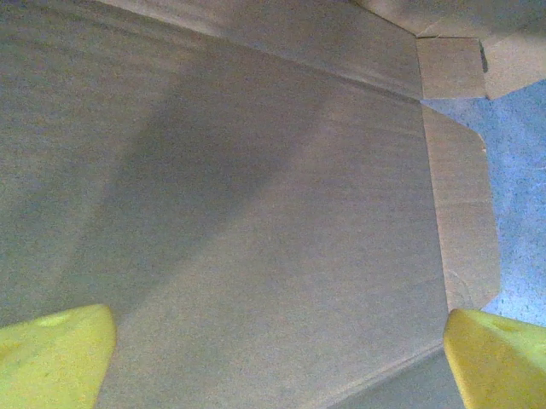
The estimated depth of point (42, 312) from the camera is 0.091 metres.
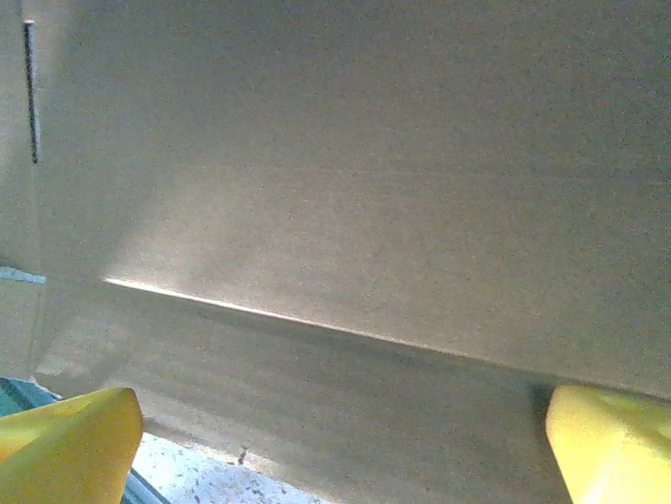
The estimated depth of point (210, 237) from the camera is 0.144 metres.
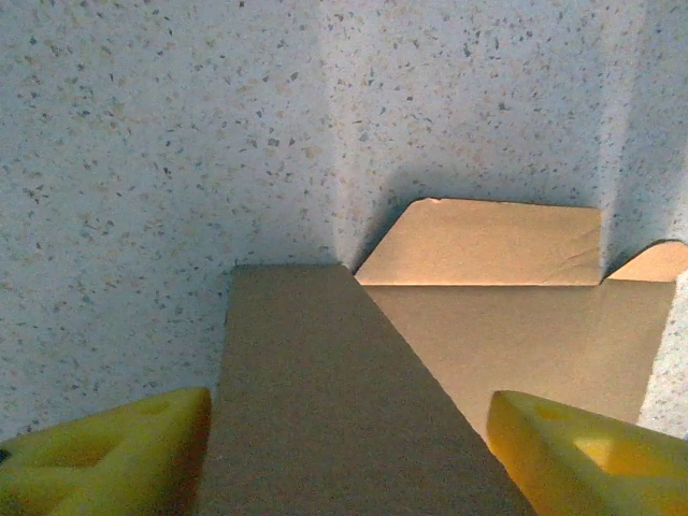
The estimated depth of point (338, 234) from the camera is 0.194 metres.
